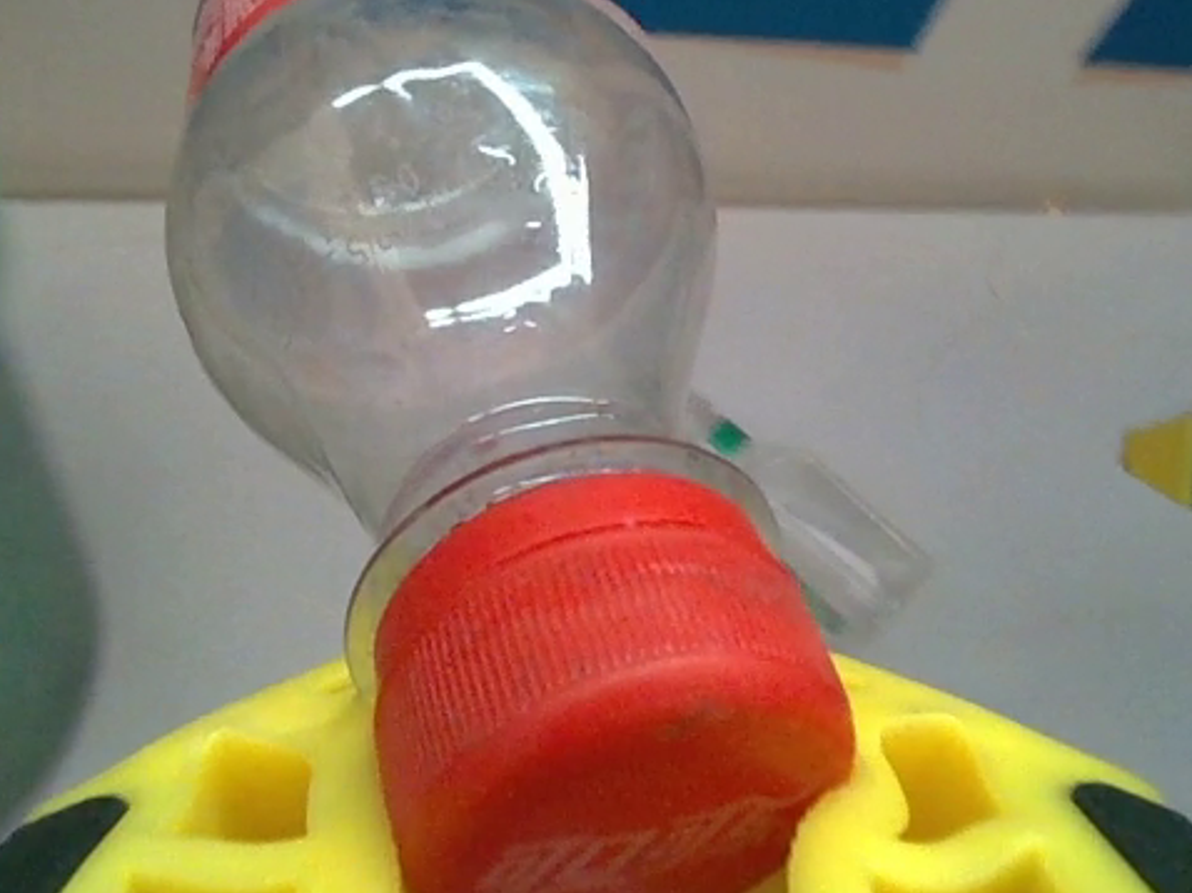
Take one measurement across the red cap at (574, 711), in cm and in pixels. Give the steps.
True span ≈ 2.8 cm
Endpoints: (381, 758), (824, 651)
Span in pixels = √((824 - 381)² + (758 - 651)²) = 456 px
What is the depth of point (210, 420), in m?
0.530
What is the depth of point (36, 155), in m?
0.583
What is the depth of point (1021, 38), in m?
0.635
